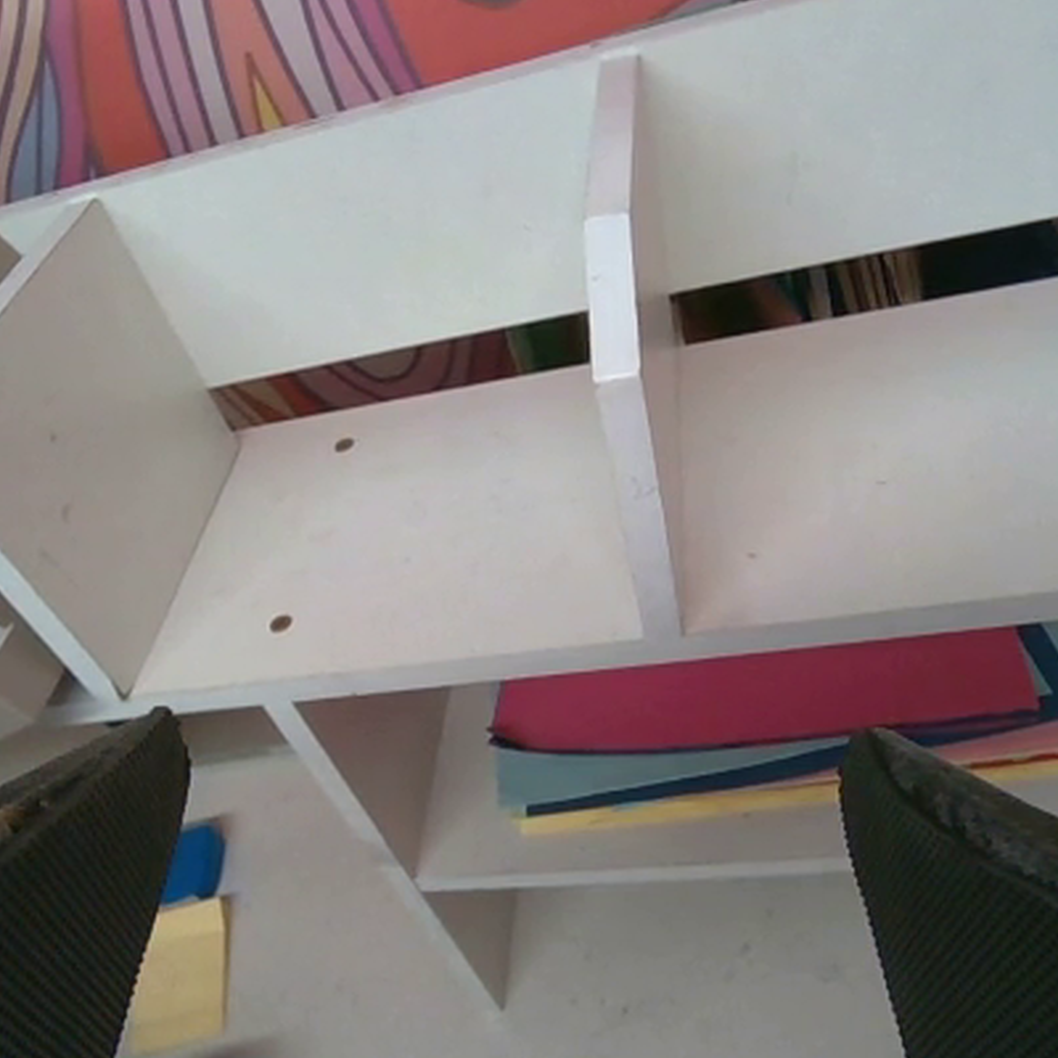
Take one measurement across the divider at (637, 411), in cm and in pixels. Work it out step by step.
Actual size ≈ 16.9 cm
Edge pixels: (618, 57), (650, 635)
Size in the image = sqrt((650 - 618)^2 + (635 - 57)^2) = 579 px
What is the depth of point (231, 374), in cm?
41.2
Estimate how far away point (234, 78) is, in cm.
61.0
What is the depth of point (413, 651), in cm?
32.2
